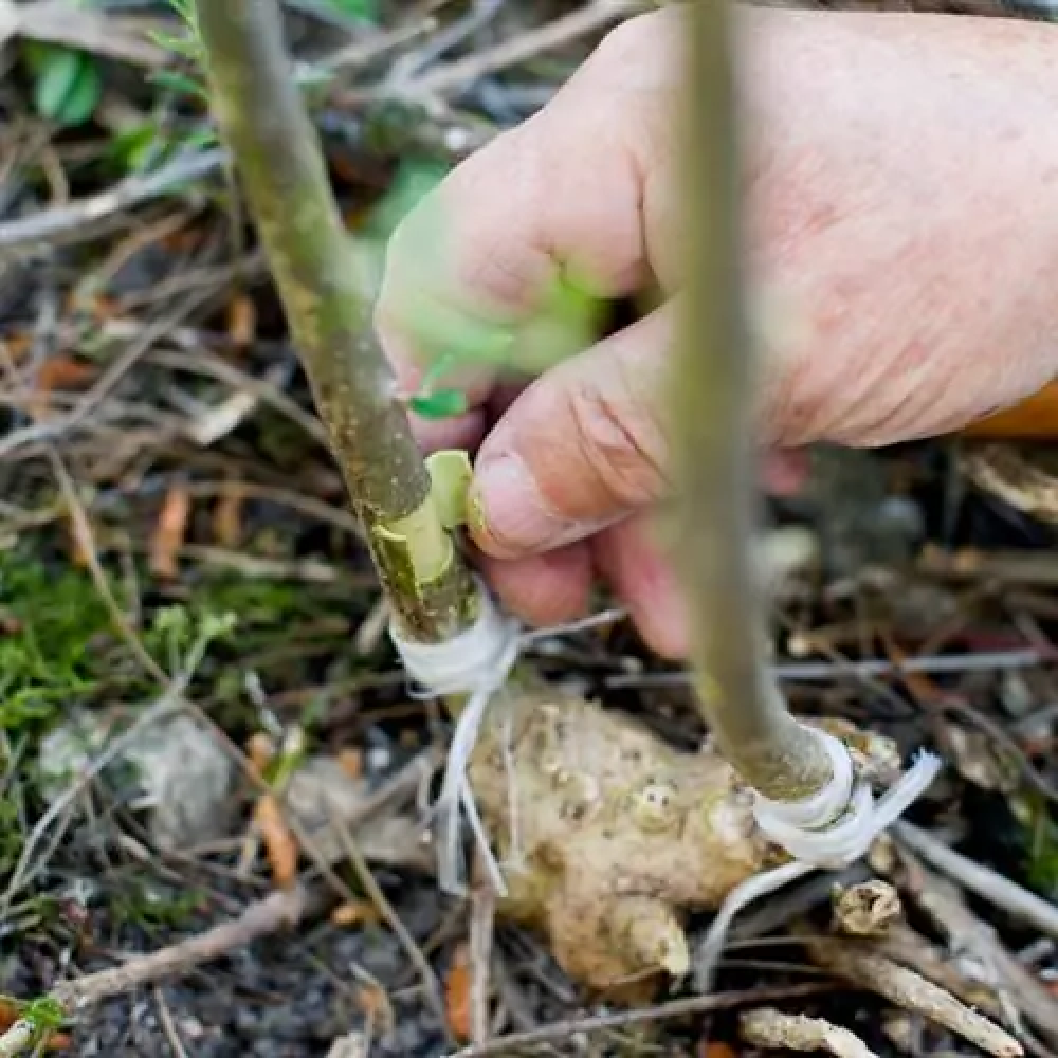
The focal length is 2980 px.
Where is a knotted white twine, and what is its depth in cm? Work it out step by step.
Pixel: (475, 680)
Edges: (449, 891), (487, 591)
Apparent span = √((487 - 449)² + (891 - 591)²) = 302 px
True span ≈ 7.2 cm
Depth = focal length × true span / apparent span = 2980 × 7.2 / 302 = 71.0 cm
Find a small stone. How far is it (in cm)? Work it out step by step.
Pixel: (151, 773)
Edges: (45, 739), (231, 805)
Apparent span = √((231 - 45)² + (805 - 739)²) = 197 px
True span ≈ 4.9 cm
Depth = focal length × true span / apparent span = 2980 × 4.9 / 197 = 74.1 cm
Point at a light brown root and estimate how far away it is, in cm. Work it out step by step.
Pixel: (608, 834)
Edges: (496, 705), (686, 968)
Apparent span = √((686 - 496)² + (968 - 705)²) = 324 px
True span ≈ 7.7 cm
Depth = focal length × true span / apparent span = 2980 × 7.7 / 324 = 70.8 cm
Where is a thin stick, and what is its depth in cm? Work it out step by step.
Pixel: (392, 921)
Edges: (335, 819), (447, 1023)
Apparent span = √((447 - 335)² + (1023 - 819)²) = 233 px
True span ≈ 5.6 cm
Depth = focal length × true span / apparent span = 2980 × 5.6 / 233 = 71.6 cm
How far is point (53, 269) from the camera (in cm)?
85.6
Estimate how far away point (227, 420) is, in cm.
81.5
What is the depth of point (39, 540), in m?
0.796
